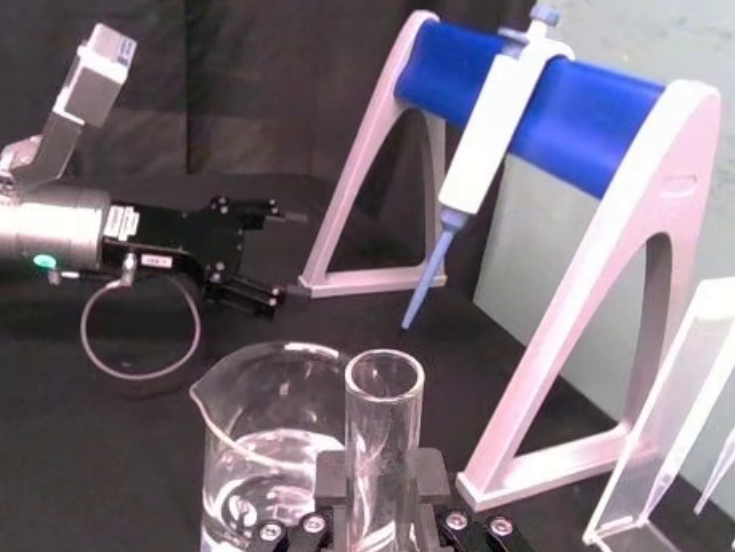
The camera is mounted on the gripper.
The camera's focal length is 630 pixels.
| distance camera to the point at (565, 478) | 44.9 centimetres |
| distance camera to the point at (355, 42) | 88.3 centimetres |
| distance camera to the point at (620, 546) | 40.5 centimetres |
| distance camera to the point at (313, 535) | 13.4 centimetres |
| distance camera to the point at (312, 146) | 95.3 centimetres |
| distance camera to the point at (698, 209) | 37.2 centimetres |
